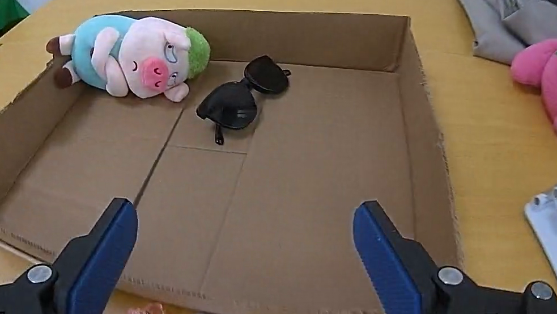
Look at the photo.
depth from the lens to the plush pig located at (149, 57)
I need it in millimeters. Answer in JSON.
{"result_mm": 389}

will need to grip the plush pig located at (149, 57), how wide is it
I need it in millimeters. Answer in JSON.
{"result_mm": 100}

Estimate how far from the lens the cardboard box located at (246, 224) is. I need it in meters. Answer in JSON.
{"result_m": 0.293}

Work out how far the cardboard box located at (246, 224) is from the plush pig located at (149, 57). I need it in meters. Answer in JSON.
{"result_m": 0.218}

